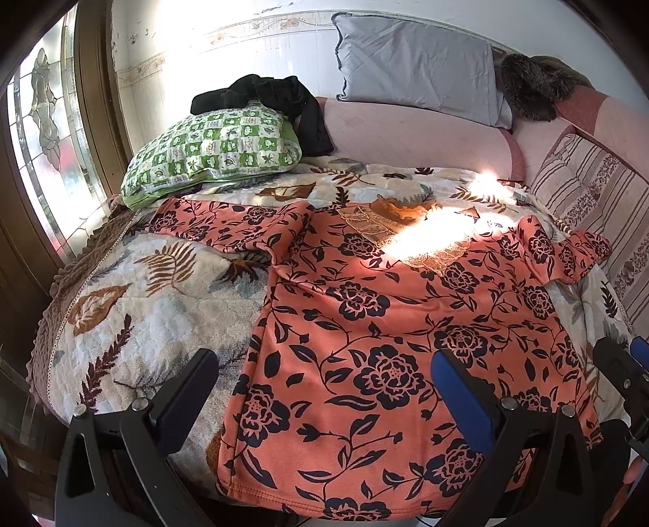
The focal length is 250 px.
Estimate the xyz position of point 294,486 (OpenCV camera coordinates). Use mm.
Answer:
(-28, 201, 179)

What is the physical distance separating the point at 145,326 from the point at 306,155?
58.2cm

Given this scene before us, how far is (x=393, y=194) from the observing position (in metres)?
0.533

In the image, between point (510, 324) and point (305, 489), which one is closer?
point (305, 489)

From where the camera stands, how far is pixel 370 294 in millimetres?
318

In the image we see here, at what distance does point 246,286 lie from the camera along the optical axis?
13.94 inches

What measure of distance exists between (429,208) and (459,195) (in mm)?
166

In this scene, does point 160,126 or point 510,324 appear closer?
point 510,324

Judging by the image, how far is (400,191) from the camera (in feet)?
1.805

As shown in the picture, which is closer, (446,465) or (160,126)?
(446,465)

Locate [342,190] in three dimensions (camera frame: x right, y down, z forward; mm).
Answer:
(44, -201, 538)

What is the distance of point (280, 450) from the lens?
0.653 ft

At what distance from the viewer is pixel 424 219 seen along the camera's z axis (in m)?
0.466

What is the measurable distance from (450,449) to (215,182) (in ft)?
2.342

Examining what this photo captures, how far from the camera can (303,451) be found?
19.8cm

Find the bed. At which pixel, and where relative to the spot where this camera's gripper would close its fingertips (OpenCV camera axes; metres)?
(134,308), offset (-0.300, 0.012, 0.181)

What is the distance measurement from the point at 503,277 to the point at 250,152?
59.4 cm

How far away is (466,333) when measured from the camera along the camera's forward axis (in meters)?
0.271
